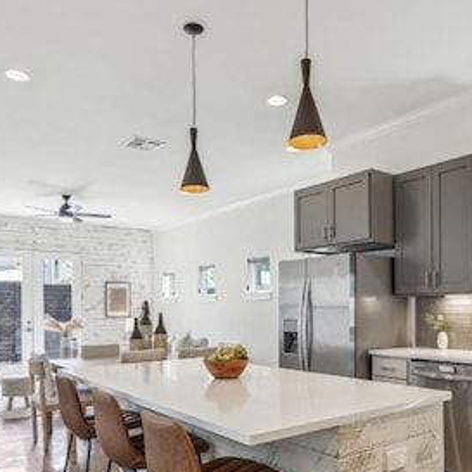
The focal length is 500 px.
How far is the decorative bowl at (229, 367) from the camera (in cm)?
261.9
